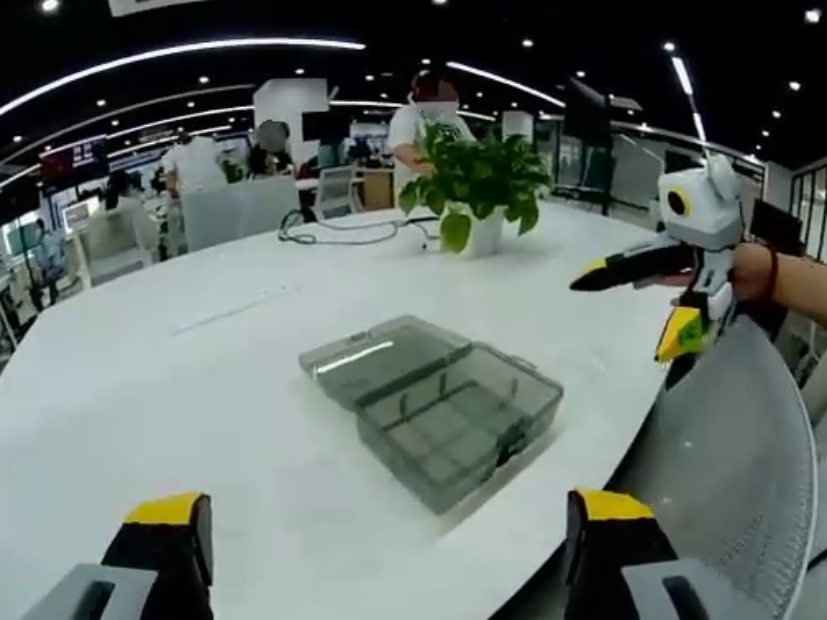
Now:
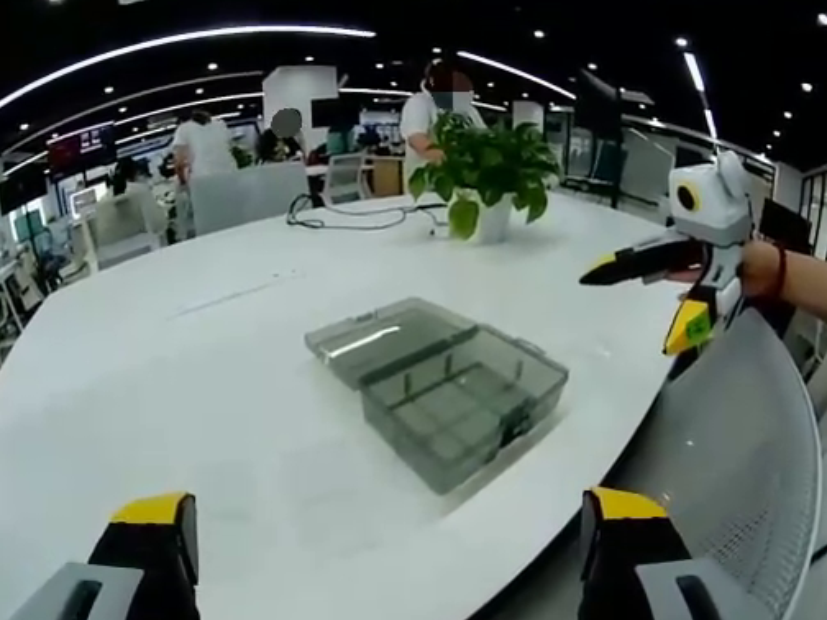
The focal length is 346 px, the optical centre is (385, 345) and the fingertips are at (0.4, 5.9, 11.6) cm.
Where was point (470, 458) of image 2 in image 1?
[465, 478]
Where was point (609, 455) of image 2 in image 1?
[606, 468]
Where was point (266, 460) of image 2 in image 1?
[262, 479]
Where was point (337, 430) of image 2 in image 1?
[332, 451]
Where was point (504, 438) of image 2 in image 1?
[500, 458]
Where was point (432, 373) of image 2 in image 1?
[427, 392]
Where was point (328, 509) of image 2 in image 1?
[325, 530]
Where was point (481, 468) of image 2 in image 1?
[477, 487]
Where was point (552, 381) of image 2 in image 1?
[547, 398]
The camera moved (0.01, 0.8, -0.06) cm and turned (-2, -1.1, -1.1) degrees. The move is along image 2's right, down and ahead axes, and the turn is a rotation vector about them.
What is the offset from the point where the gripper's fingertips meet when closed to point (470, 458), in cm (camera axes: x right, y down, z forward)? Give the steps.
Same point in image 1: (465, 478)
Lens distortion: small
With the camera's turn undone = (465, 478) rotated by (2, 1.1, 1.1) degrees = (469, 466)
Parallax in y = 466 − 458 = 8 px, too small to triangulate
Estimated depth ≈ 22.8 cm
Right of the camera ≈ 5.9 cm
Down from the camera ≈ 7.9 cm
From the fingertips = (right, down, depth) − fingertips = (5.9, 7.9, 22.8) − (0.4, 5.9, 11.6) = (5.5, 2.0, 11.2) cm
Between the fingers? no
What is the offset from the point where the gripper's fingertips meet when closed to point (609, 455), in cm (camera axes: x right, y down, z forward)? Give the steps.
Same point in image 1: (606, 468)
Lens distortion: too large to triangulate
Estimated depth ≈ 25.6 cm
Right of the camera ≈ 20.4 cm
Down from the camera ≈ 10.1 cm
From the fingertips = (right, down, depth) − fingertips = (20.4, 10.1, 25.6) − (0.4, 5.9, 11.6) = (20.0, 4.2, 14.0) cm
Between the fingers? no
